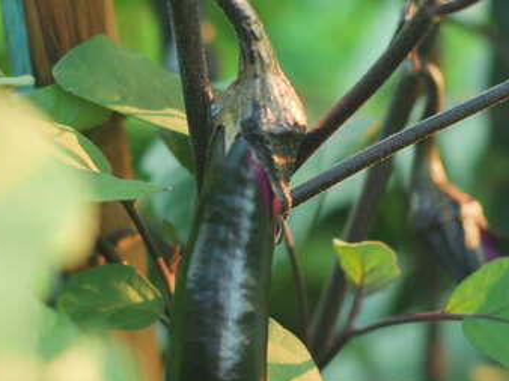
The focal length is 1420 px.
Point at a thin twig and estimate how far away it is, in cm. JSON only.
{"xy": [362, 216], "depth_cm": 65.4}
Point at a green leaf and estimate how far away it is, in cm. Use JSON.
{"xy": [122, 83], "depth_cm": 55.6}
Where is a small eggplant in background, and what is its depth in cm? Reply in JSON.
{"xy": [482, 243], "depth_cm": 65.4}
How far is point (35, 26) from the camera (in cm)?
56.9
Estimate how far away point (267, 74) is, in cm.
48.0
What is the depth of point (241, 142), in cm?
46.3
